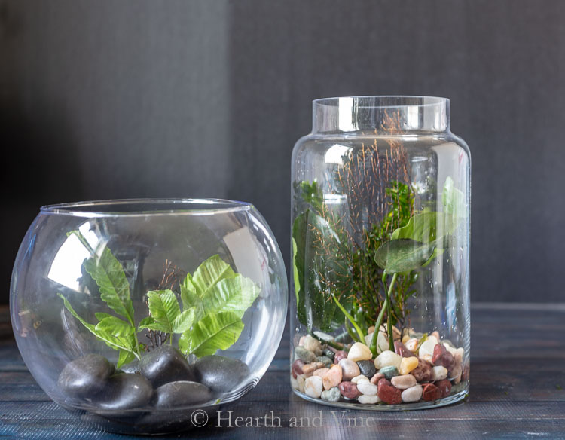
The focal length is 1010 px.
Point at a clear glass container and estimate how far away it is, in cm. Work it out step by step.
Location: (380, 255)
Edge pixels: (380, 96), (380, 408)
Size in the image = 408 - 96 = 312 px
Actual size ≈ 25.1 cm
Distance from the camera = focal length × actual size / size in the image = 1010 × 25.1 / 312 = 81.3 cm
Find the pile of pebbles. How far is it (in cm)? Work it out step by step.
Location: (148, 383)
Edge pixels: (57, 387), (248, 374)
Size in the image = √((248 - 57)² + (387 - 374)²) = 191 px
Actual size ≈ 13.4 cm
Distance from the camera = focal length × actual size / size in the image = 1010 × 13.4 / 191 = 70.9 cm
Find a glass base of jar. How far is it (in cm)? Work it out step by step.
Location: (383, 406)
Edge pixels: (298, 395), (467, 394)
Size in the image = √((467 - 298)² + (395 - 394)²) = 169 px
Actual size ≈ 13.5 cm
Distance from the camera = focal length × actual size / size in the image = 1010 × 13.5 / 169 = 80.7 cm
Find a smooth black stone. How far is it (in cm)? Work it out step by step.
Location: (181, 394)
Edge pixels: (157, 397), (211, 392)
Size in the image = √((211 - 157)² + (397 - 392)²) = 54 px
Actual size ≈ 3.8 cm
Distance from the camera = focal length × actual size / size in the image = 1010 × 3.8 / 54 = 71.1 cm
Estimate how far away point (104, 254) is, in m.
0.71
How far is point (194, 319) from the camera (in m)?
0.74
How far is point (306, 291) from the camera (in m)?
0.83
